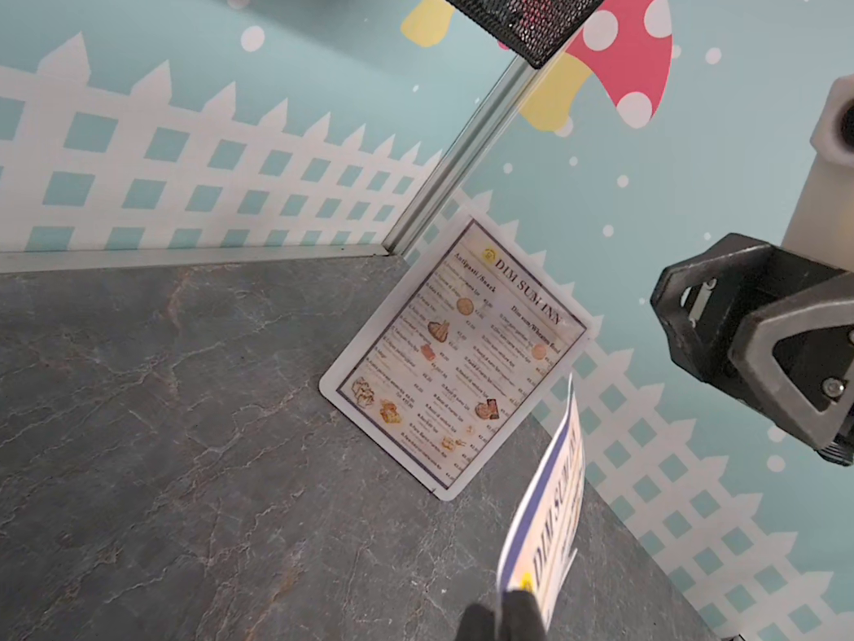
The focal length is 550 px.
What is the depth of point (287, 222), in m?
0.659
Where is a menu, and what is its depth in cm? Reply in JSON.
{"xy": [479, 333], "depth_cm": 50.6}
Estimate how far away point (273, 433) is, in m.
0.451
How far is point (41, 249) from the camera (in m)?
0.441
